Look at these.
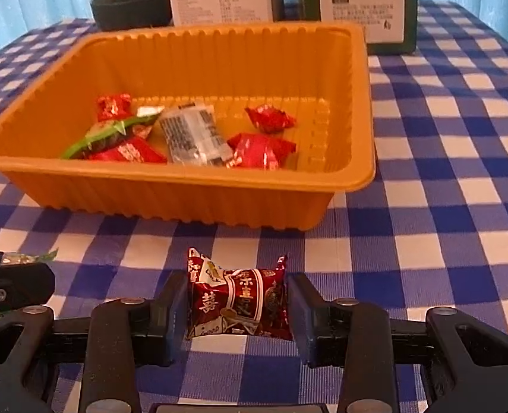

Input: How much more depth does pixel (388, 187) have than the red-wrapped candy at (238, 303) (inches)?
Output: 6.4
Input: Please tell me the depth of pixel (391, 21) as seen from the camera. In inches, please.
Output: 17.3
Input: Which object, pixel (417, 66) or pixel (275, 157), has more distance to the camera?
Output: pixel (417, 66)
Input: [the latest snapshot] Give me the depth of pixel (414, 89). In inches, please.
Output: 15.2
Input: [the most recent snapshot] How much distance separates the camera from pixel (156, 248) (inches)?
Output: 10.9
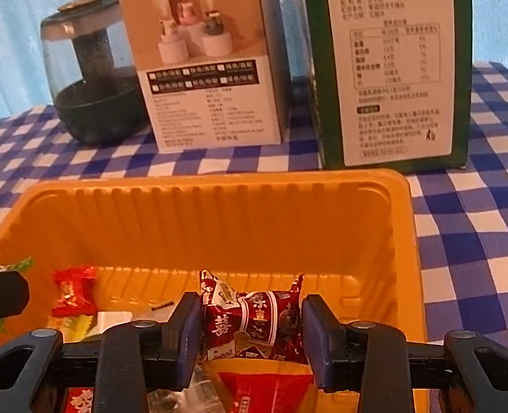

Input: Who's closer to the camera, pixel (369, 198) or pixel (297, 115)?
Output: pixel (369, 198)
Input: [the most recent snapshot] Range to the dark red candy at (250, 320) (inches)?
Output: 5.3
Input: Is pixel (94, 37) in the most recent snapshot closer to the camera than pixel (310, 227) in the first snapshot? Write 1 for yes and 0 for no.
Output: 0
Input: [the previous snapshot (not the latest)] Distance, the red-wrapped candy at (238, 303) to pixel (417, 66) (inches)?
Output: 15.3
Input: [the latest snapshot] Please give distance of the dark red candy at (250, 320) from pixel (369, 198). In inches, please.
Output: 5.8
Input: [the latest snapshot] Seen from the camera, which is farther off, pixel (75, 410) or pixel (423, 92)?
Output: pixel (423, 92)
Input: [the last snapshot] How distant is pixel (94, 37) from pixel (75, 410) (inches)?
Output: 15.8
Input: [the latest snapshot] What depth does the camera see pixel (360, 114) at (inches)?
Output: 13.4
